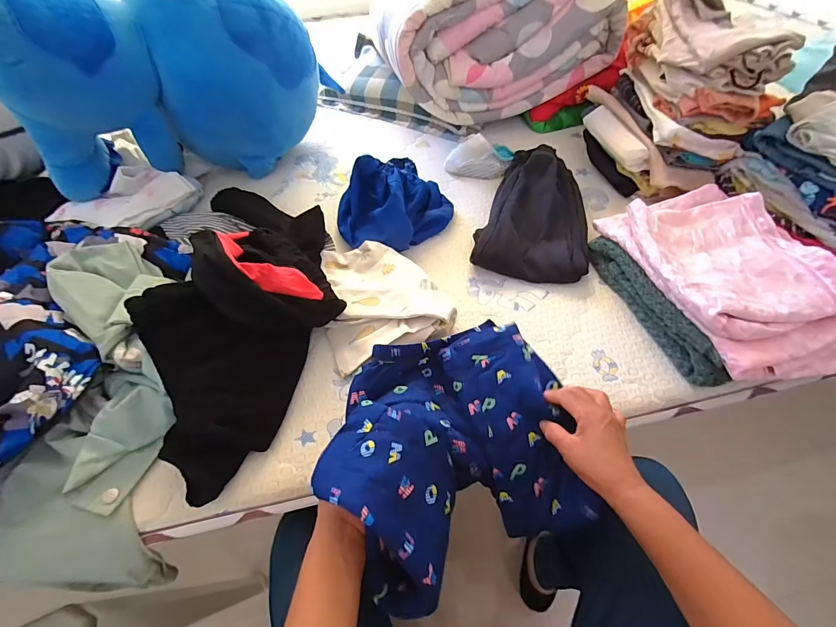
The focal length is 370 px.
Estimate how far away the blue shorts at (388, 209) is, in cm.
70.4
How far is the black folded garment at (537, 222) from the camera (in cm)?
69.3
